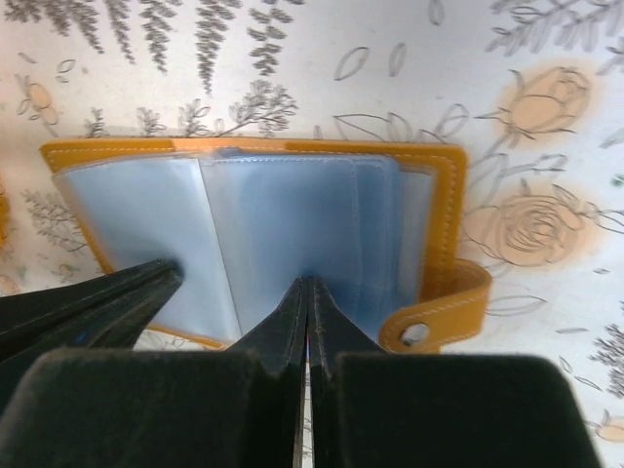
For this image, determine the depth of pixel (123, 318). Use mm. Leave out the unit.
145
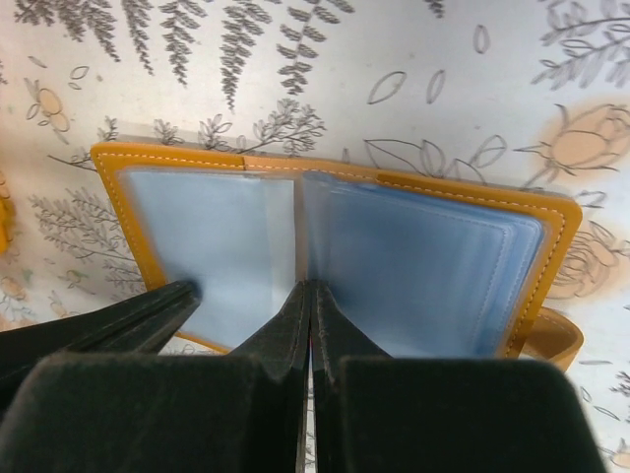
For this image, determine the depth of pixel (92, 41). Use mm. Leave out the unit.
129
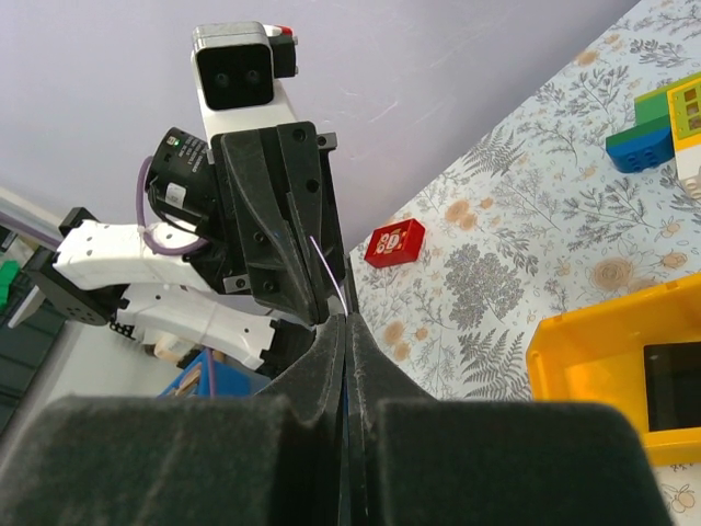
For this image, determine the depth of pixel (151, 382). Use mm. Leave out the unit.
2562
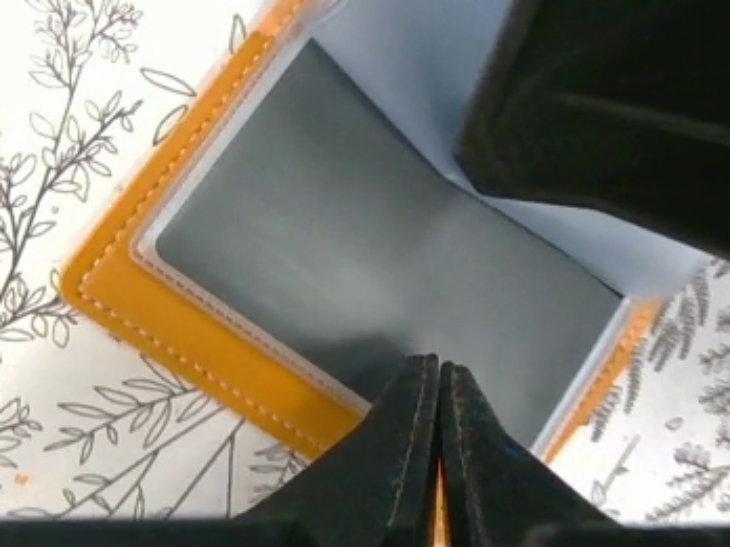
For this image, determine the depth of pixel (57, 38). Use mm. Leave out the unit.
144
